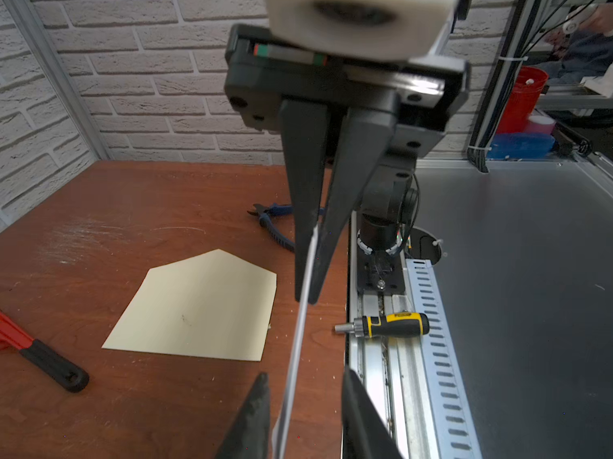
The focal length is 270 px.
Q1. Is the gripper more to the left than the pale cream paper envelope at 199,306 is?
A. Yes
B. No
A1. B

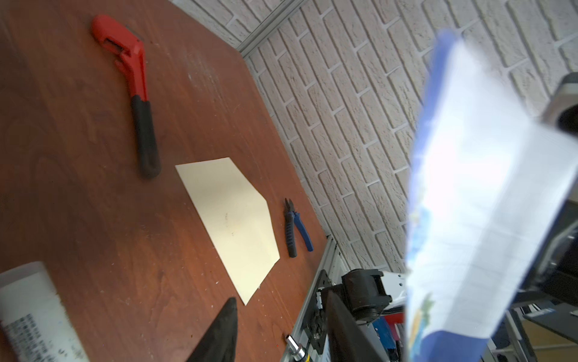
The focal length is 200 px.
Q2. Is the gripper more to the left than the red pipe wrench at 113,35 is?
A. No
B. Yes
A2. A

